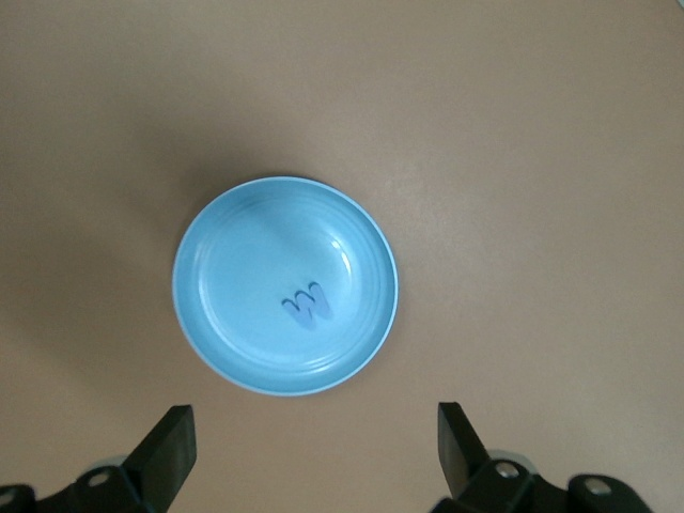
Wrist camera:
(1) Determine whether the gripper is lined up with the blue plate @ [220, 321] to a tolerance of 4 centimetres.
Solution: no
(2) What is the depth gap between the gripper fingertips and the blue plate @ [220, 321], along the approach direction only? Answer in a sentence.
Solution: For the fingertips to be even with the blue plate @ [220, 321], the arm must advance 21.8 centimetres.
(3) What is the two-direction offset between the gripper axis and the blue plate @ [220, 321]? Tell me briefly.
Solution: Move 10.2 centimetres left and 2.4 centimetres down.
